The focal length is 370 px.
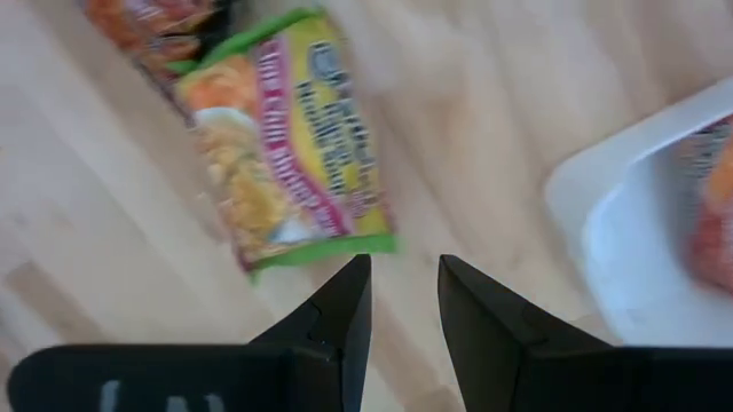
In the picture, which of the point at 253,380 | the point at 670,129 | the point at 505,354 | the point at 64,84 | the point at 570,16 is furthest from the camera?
the point at 64,84

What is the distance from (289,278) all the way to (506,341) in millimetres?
238

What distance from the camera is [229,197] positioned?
226 mm

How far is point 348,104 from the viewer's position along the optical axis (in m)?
0.209

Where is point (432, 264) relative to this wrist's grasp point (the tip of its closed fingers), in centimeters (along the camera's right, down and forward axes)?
(3.4, 2.3, 16.0)

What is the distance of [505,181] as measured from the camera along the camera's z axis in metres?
0.247

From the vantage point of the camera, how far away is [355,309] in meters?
0.071

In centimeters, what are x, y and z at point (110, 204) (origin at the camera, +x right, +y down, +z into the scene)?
(-19.4, -0.2, 27.3)

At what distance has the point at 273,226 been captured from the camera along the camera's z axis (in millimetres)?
227

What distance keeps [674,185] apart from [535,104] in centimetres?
10.3

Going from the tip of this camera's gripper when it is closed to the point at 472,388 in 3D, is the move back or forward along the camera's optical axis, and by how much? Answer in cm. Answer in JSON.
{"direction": "back", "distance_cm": 3.0}

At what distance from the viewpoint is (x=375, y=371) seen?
0.993 ft

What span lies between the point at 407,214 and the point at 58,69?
0.834 feet

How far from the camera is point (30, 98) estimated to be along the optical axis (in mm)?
252

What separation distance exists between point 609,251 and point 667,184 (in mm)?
54

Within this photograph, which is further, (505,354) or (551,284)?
(551,284)

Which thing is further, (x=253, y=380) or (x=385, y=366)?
(x=385, y=366)

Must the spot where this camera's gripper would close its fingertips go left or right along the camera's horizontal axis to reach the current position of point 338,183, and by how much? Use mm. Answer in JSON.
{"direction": "left", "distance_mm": 30}

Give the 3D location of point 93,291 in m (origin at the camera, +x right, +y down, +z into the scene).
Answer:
(-0.226, 0.068, 0.298)

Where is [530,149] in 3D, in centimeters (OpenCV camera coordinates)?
(10.4, -3.8, 23.9)

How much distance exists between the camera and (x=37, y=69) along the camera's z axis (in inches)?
9.66

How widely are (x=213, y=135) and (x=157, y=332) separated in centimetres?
19.2

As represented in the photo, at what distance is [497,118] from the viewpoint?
0.235 meters

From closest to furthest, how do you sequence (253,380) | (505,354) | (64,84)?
1. (253,380)
2. (505,354)
3. (64,84)

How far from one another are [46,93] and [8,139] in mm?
49

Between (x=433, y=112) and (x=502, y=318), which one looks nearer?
(x=502, y=318)

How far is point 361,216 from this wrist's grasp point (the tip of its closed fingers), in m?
0.122
